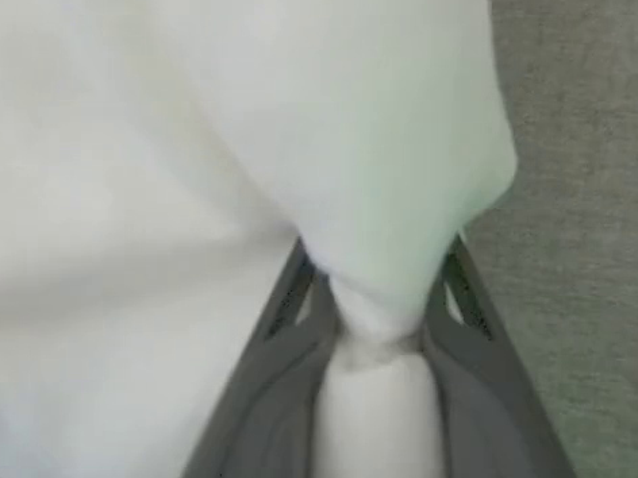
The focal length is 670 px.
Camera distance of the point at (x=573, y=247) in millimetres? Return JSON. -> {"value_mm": 129}
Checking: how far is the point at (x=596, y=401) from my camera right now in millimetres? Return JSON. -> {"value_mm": 127}
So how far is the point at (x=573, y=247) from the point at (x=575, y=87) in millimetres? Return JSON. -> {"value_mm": 33}
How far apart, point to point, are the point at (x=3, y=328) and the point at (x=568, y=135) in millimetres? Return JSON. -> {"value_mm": 111}
